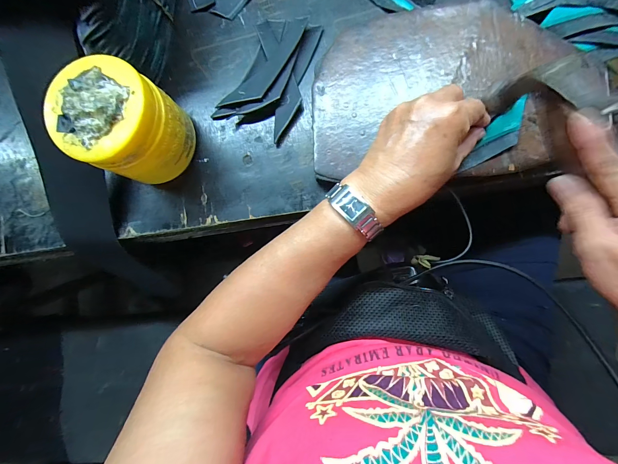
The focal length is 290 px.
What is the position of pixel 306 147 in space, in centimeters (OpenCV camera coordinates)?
(-0.3, -9.3, 31.6)

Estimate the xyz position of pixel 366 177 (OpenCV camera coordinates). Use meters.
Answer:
(0.047, -0.045, 0.235)

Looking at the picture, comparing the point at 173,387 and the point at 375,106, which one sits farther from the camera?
the point at 375,106

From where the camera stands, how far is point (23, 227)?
342mm

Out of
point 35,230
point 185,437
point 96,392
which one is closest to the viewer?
point 185,437

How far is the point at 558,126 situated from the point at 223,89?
320 mm

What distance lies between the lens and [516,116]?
268 mm

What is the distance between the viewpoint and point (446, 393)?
0.695 ft

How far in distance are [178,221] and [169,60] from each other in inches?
7.42

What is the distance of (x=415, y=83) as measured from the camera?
0.937 feet

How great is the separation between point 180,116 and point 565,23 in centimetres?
38.4

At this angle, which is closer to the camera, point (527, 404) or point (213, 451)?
point (213, 451)

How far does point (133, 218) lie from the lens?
332 mm

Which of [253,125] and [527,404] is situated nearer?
[527,404]

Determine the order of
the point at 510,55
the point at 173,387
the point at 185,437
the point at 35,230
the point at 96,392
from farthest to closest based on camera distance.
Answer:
the point at 96,392, the point at 35,230, the point at 510,55, the point at 173,387, the point at 185,437

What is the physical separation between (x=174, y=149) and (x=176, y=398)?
21.7 cm

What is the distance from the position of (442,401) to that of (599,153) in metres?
0.215

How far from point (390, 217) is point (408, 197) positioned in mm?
22

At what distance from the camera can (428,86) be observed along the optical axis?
0.284 metres

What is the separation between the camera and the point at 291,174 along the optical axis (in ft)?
1.038

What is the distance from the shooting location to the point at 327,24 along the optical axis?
318 mm

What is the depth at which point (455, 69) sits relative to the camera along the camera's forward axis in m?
0.282

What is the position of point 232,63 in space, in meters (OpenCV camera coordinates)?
(-0.089, -0.195, 0.331)
